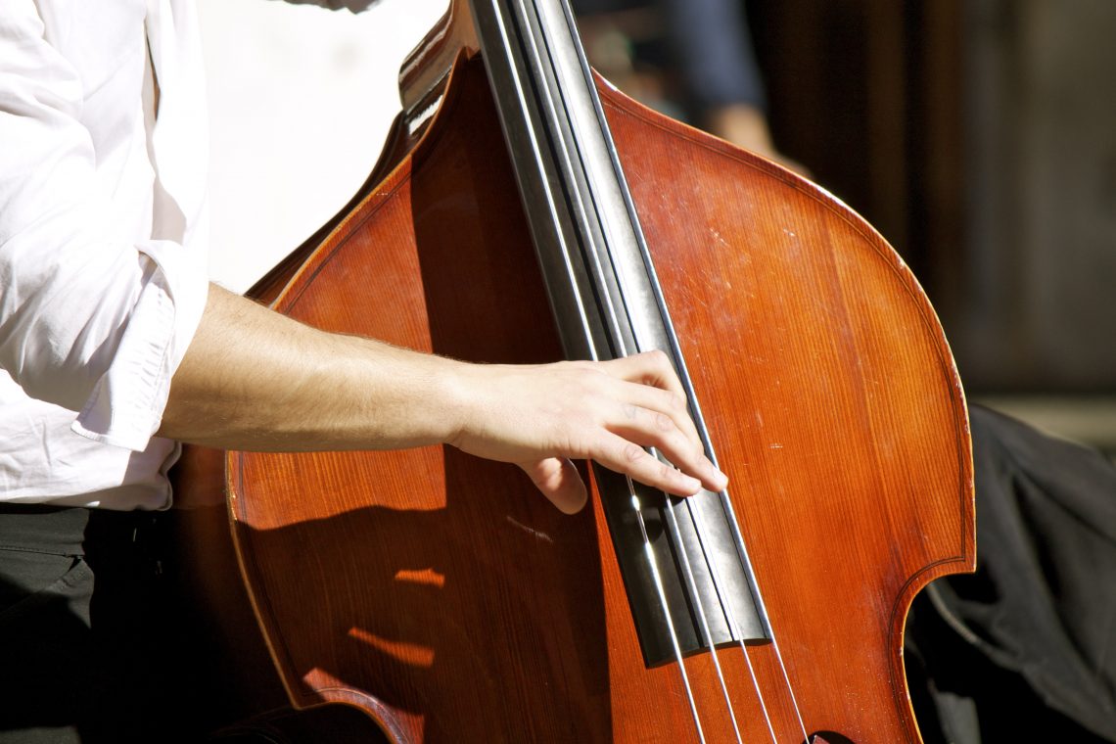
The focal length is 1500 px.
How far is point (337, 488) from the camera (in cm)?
123.3
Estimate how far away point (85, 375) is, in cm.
105.0
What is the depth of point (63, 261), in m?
1.030
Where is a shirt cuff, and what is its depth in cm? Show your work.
Position in the image: (146, 350)
Opposite edges: (111, 444), (180, 246)
Size in the image = sqrt((180 - 111)^2 + (444 - 246)^2) = 210 px
True size ≈ 14.5 cm
Depth = focal length * true size / size in the image = 1500 * 14.5 / 210 = 103.6 cm
